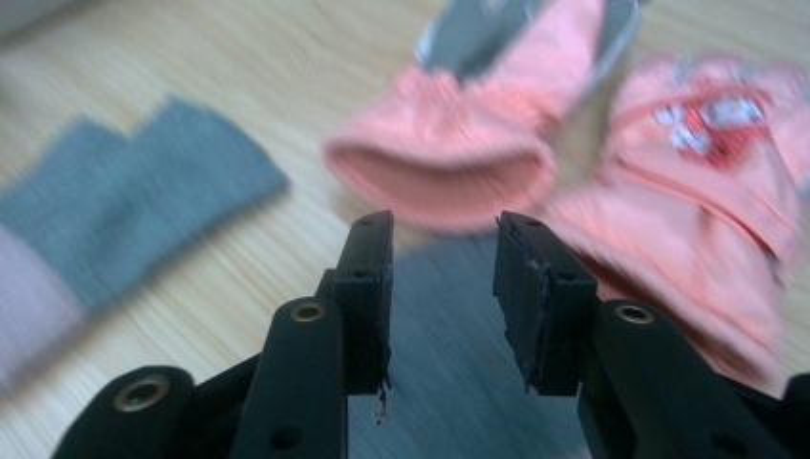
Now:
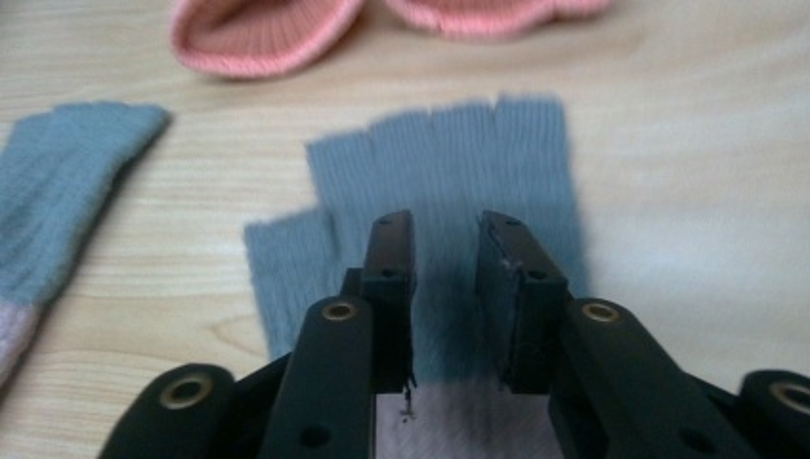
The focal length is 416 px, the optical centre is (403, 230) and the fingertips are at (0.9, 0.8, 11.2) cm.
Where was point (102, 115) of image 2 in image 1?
[233, 146]
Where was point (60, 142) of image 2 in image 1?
[189, 151]
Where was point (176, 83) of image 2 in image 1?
[309, 148]
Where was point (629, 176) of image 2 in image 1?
out of view
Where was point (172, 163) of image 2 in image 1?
[265, 238]
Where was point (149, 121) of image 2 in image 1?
[266, 180]
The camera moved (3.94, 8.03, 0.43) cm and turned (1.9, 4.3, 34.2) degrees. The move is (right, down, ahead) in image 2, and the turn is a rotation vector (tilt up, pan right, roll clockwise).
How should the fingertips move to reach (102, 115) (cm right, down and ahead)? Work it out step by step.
In image 1: (233, 146)
Lens distortion: small
With the camera's turn undone = (233, 146) rotated by (-1.9, -4.3, -34.2) degrees = (183, 280)
Shift in y = 280 - 115 = 165 px
Pixels from centre = 280 - 230 = 50 px
Depth = (focal length * move down - pixels from centre * move ahead) / shift = (416 * 8.03 - 50 * 0.43) / 165 = (3340.48 - 21.5) / 165 = 3318.98 / 165 = 20.1 cm
Right of the camera ~ -14.7 cm
Down from the camera ~ -5.6 cm
Offset = (right, down, depth) - fingertips = (-14.7, -5.6, 20.1) - (0.9, 0.8, 11.2) = (-15.6, -6.4, 8.9) cm
Between the fingers? no
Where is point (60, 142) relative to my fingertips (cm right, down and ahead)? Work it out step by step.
In image 1: (189, 151)
Lens distortion: small
With the camera's turn undone = (189, 151) rotated by (-1.9, -4.3, -34.2) degrees = (146, 310)
Shift in y = 310 - 142 = 168 px
Pixels from centre = 310 - 230 = 80 px
Depth = (focal length * move down - pixels from centre * move ahead) / shift = (416 * 8.03 - 80 * 0.43) / 168 = (3340.48 - 34.4) / 168 = 3306.08 / 168 = 19.7 cm
Right of the camera ~ -16.4 cm
Down from the camera ~ -4.2 cm
Offset = (right, down, depth) - fingertips = (-16.4, -4.2, 19.7) - (0.9, 0.8, 11.2) = (-17.3, -5.0, 8.5) cm
Between the fingers? no
